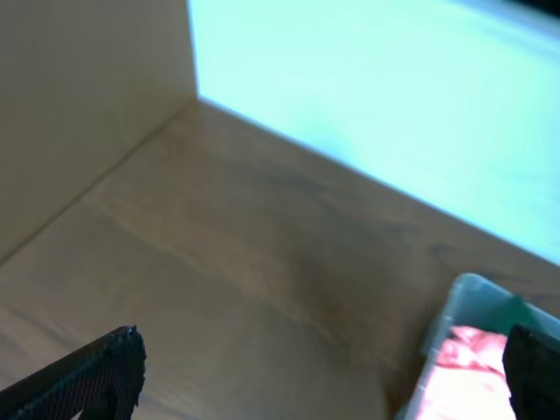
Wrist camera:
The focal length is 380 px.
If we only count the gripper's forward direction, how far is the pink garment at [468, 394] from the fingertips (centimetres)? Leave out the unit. 23.0
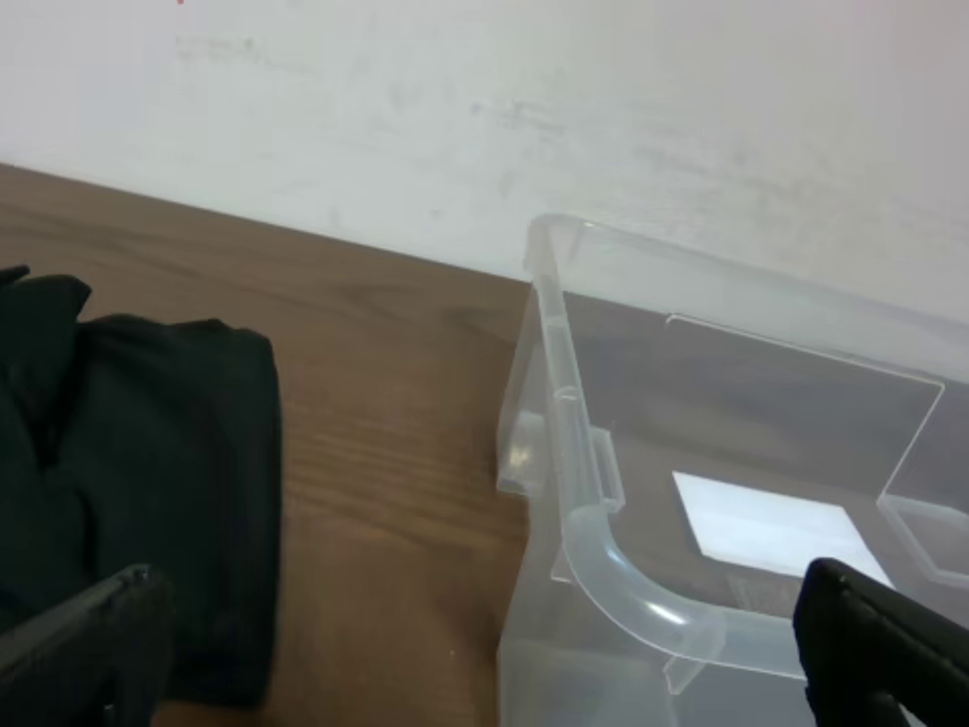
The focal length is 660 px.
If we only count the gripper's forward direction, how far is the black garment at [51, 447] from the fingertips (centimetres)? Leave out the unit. 13.3
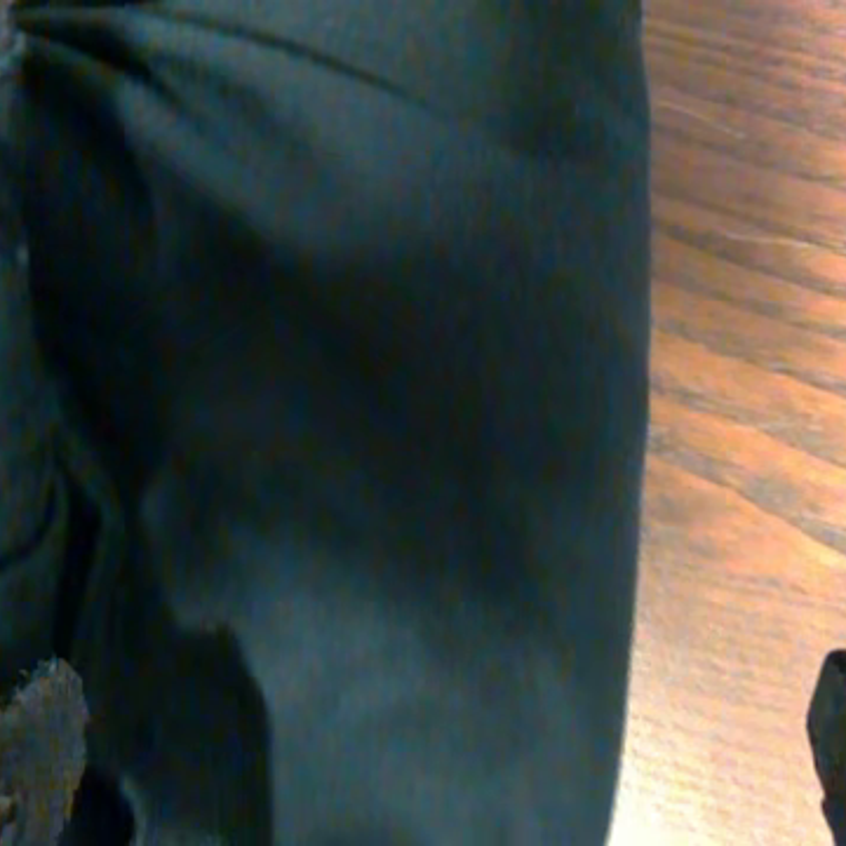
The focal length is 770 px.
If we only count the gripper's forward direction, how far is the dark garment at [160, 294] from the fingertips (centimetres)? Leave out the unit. 9.5
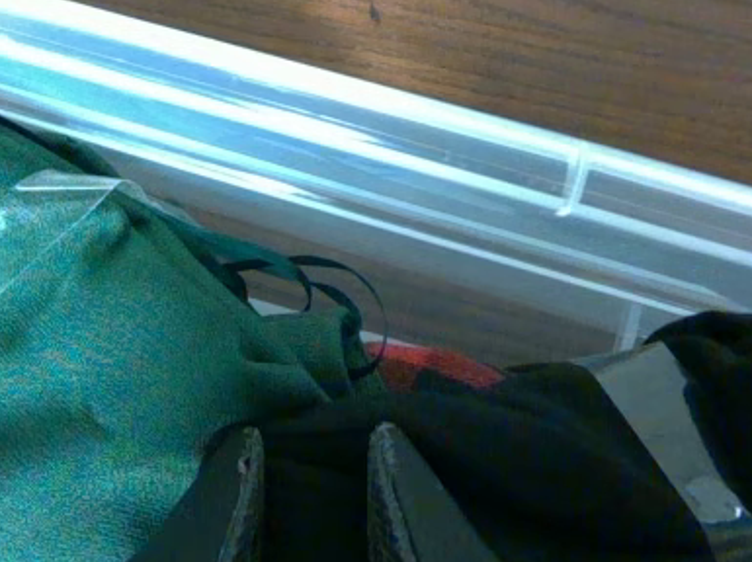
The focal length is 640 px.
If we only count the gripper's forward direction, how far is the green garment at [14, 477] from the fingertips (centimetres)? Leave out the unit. 0.7
